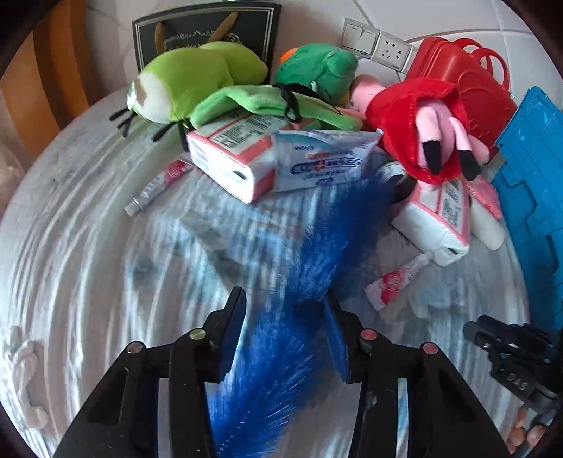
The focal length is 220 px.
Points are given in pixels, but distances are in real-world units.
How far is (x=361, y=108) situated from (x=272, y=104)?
148 mm

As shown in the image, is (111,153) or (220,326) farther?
(111,153)

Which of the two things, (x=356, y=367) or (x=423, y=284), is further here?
(x=423, y=284)

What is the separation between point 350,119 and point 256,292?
16.7cm

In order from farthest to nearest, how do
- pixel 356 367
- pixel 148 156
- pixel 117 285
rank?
pixel 148 156 → pixel 117 285 → pixel 356 367

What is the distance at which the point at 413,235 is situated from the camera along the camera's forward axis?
0.643ft

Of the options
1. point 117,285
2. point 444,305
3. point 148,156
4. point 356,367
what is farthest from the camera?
point 148,156

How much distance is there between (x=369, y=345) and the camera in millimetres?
68

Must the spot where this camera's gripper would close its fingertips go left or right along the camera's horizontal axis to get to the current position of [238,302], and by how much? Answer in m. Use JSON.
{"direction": "left", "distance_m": 0.021}

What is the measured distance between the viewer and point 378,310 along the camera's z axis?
0.167 m

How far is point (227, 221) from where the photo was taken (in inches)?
7.39

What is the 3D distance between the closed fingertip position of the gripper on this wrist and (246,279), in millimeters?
44

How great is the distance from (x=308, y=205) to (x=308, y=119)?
0.083m

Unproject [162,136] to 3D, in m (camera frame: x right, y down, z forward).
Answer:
(-0.130, -0.112, 0.192)

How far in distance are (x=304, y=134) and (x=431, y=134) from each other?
10.6 cm

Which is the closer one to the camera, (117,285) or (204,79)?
(117,285)

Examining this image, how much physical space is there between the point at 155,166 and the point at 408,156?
26.0cm

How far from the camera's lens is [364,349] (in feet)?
0.227

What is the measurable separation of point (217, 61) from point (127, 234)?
0.227 meters

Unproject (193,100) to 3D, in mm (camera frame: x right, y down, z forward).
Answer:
(-92, -146, 181)

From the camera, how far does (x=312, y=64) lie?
19.3 centimetres

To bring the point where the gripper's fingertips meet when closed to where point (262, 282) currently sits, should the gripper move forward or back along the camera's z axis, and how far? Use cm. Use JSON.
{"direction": "forward", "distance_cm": 3.6}

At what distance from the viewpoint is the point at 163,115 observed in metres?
0.186

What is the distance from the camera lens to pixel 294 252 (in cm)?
18.2

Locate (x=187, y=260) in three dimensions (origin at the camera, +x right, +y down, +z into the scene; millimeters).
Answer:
(-77, 18, 165)

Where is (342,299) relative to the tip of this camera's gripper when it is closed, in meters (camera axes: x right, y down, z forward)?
(0.051, 0.015, 0.038)

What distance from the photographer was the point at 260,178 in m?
0.172
